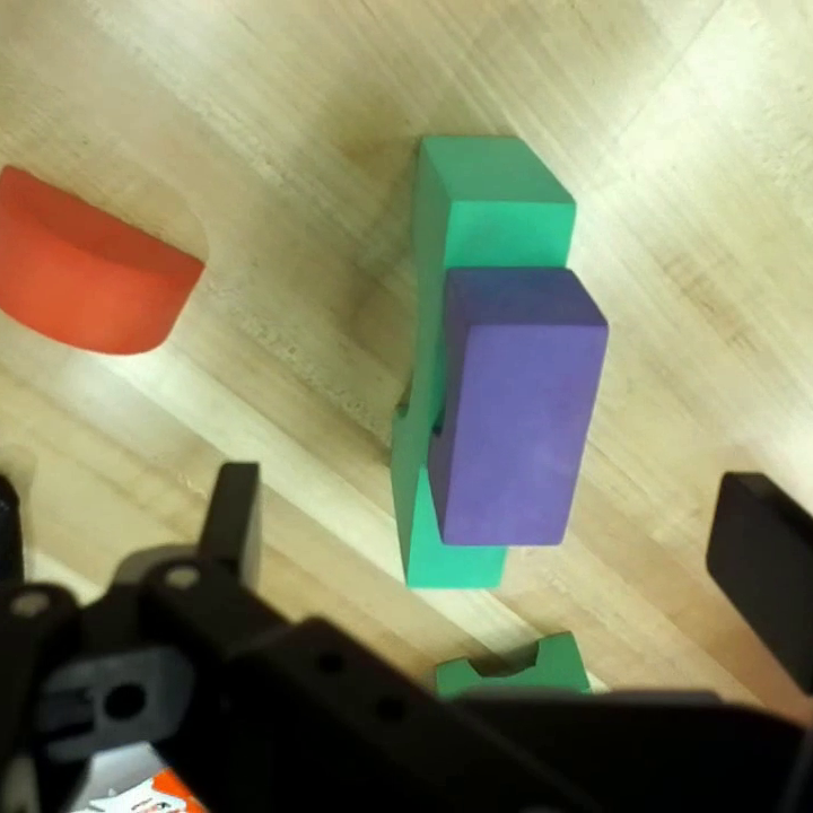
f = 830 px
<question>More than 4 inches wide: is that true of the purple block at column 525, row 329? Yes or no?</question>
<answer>no</answer>
